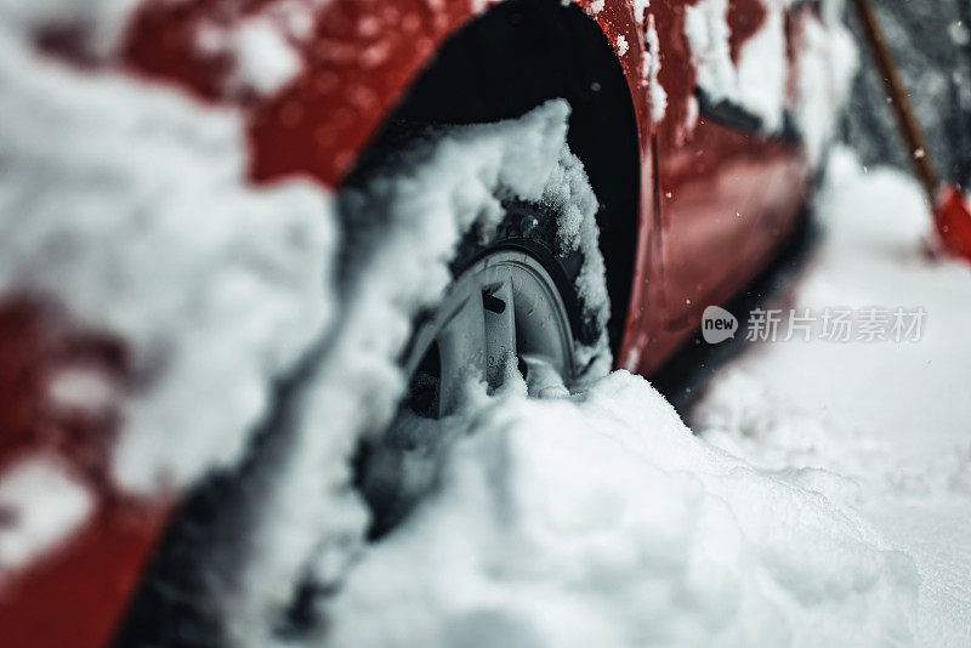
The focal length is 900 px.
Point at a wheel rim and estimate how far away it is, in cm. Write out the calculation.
Pixel: (492, 335)
Endpoints: (405, 398), (557, 290)
Span in the image = √((557 − 405)² + (398 − 290)²) = 186 px
True span ≈ 30.0 cm
Depth = focal length × true span / span in the image = 900 × 30.0 / 186 = 145.2 cm
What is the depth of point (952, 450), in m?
2.111
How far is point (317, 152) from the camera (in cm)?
99.6
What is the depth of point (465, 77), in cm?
142.5
